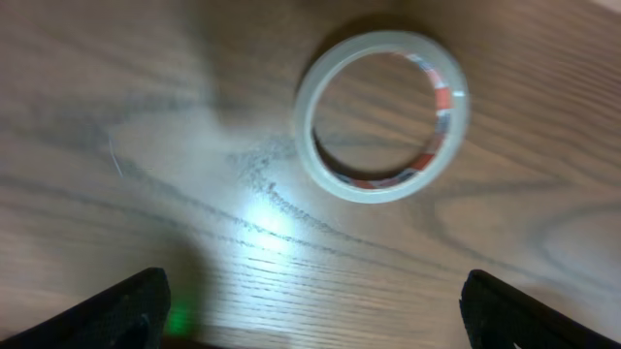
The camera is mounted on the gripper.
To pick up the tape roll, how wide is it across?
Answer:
9.4 cm.
